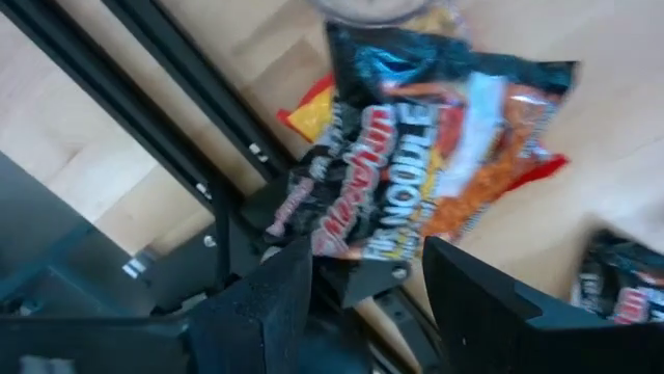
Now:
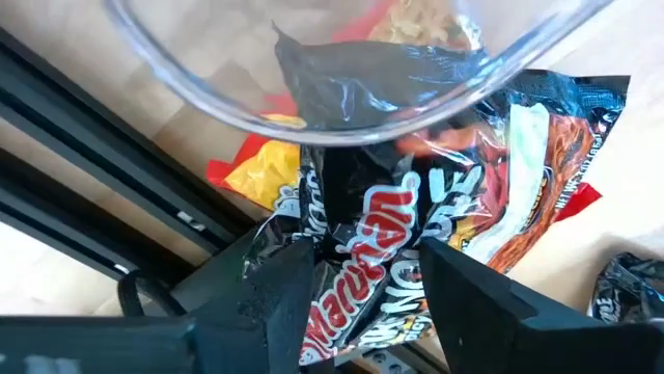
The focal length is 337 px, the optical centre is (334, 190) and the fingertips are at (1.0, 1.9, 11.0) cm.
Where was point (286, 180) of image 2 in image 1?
[326, 119]
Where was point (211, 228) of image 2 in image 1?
[271, 159]
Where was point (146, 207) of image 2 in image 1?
[231, 137]
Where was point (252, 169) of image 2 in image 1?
[308, 114]
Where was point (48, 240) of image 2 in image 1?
[158, 156]
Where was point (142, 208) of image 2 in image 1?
[228, 138]
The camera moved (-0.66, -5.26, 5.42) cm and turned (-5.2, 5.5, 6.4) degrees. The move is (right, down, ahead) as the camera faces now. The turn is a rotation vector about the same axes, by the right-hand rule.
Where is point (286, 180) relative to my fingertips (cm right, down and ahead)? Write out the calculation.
In image 1: (326, 119)
Lens distortion: small
With the camera's turn undone = (326, 119) rotated by (5.2, -5.5, -6.4) degrees = (283, 89)
Shift in y = 89 - 180 = -91 px
Pixels from centre = 89 - 190 = -101 px
Depth = (focal length * move down - pixels from centre * move ahead) / shift = (337 * (-5.26) - (-101) * 5.42) / (-91) = (-1772.62 - (-547.42)) / (-91) = -1225.2 / (-91) = 13.5 cm
Right of the camera = (x - centre x) * depth / focal length = (286 - 334) * 13.5 / 337 = -1.9 cm
Down from the camera = (y - centre y) * depth / focal length = (180 - 190) * 13.5 / 337 = -0.4 cm
From the fingertips = (right, down, depth) - fingertips = (-1.9, -0.4, 13.5) - (1.0, 1.9, 11.0) = (-2.9, -2.3, 2.5) cm
Between the fingers? no
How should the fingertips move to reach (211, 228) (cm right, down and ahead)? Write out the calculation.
In image 1: (271, 159)
Lens distortion: small
With the camera's turn undone = (271, 159) rotated by (5.2, -5.5, -6.4) degrees = (231, 136)
Shift in y = 136 - 228 = -92 px
Pixels from centre = 136 - 190 = -54 px
Depth = (focal length * move down - pixels from centre * move ahead) / shift = (337 * (-5.26) - (-54) * 5.42) / (-92) = (-1772.62 - (-292.68)) / (-92) = -1479.94 / (-92) = 16.1 cm
Right of the camera = (x - centre x) * depth / focal length = (211 - 334) * 16.1 / 337 = -5.9 cm
Down from the camera = (y - centre y) * depth / focal length = (228 - 190) * 16.1 / 337 = 1.8 cm
From the fingertips = (right, down, depth) - fingertips = (-5.9, 1.8, 16.1) - (1.0, 1.9, 11.0) = (-6.9, -0.1, 5.1) cm
Between the fingers? no
